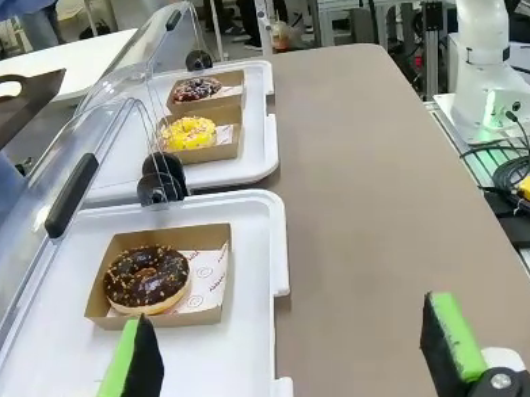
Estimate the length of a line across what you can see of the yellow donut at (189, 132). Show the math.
True size ≈ 8.4 cm
Edges: (161, 137), (215, 129)
Size in pixels = √((215 − 161)² + (137 − 129)²) = 55 px
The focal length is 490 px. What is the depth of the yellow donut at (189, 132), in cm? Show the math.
Depth = focal length × true size ÷ size in pixels = 490 × 8.4 ÷ 55 = 74.8 cm
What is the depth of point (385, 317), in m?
0.441
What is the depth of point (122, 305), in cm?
46.8
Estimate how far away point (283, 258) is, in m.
0.496
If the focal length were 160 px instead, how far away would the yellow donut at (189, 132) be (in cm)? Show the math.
Depth = focal length × true size ÷ size in pixels = 160 × 8.4 ÷ 55 = 24.4 cm
